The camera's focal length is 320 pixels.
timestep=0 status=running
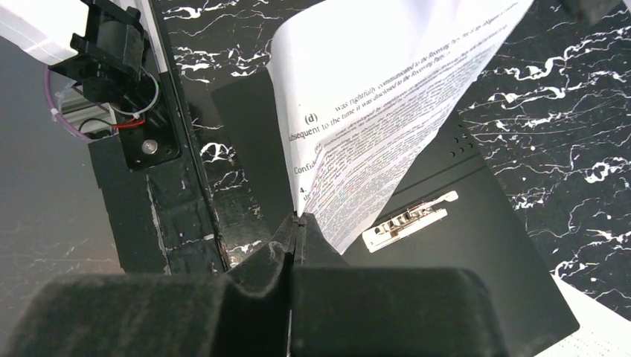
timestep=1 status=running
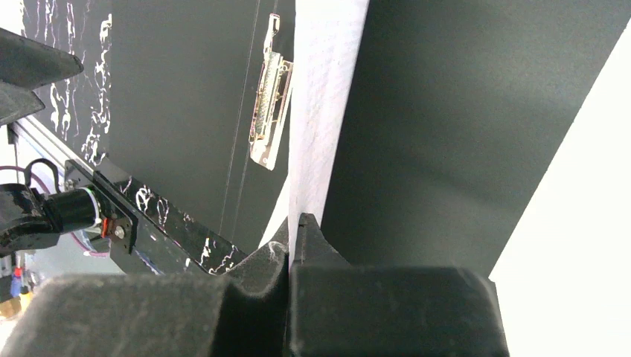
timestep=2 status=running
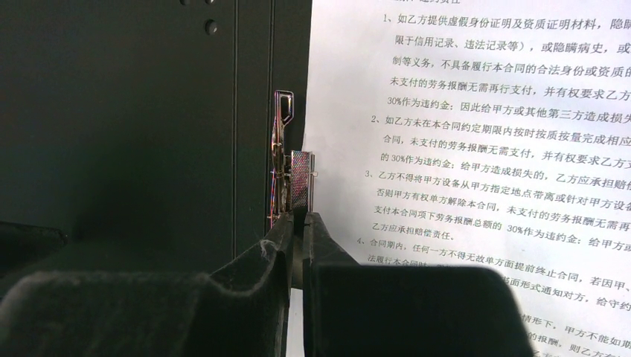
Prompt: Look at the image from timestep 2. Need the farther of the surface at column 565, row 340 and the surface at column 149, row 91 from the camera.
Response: the surface at column 149, row 91

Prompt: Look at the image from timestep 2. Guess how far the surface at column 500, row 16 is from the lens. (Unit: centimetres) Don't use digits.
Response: thirteen centimetres

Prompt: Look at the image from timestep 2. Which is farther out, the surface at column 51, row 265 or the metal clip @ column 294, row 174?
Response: the surface at column 51, row 265

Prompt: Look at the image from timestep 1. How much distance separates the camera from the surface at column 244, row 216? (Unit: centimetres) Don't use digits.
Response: thirty-four centimetres

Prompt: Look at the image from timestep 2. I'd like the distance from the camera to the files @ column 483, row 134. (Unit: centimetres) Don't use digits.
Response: fourteen centimetres

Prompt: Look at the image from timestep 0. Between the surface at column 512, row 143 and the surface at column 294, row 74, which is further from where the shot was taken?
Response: the surface at column 512, row 143

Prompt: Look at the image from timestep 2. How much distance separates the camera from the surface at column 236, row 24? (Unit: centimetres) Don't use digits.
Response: sixteen centimetres

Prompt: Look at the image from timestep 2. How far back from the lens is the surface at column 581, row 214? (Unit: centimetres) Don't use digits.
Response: fourteen centimetres

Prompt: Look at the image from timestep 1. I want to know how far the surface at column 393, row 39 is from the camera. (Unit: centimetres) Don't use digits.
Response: twenty-three centimetres

